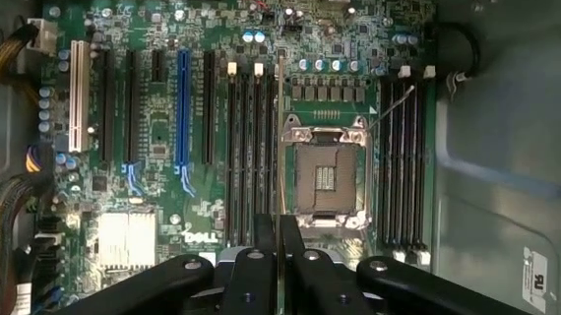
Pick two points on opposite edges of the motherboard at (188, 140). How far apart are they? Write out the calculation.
True size ≈ 30.4 cm
Endpoints: (55, 150), (432, 123)
Size in pixels = √((432 - 55)² + (150 - 123)²) = 378 px
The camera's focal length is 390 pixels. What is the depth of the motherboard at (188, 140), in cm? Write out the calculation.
Depth = focal length × true size / size in pixels = 390 × 30.4 / 378 = 31.4 cm
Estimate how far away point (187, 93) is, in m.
0.309
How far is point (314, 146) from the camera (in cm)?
31.3
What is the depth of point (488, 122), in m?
0.256
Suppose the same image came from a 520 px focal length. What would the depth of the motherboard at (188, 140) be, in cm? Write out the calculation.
Depth = focal length × true size / size in pixels = 520 × 30.4 / 378 = 41.8 cm
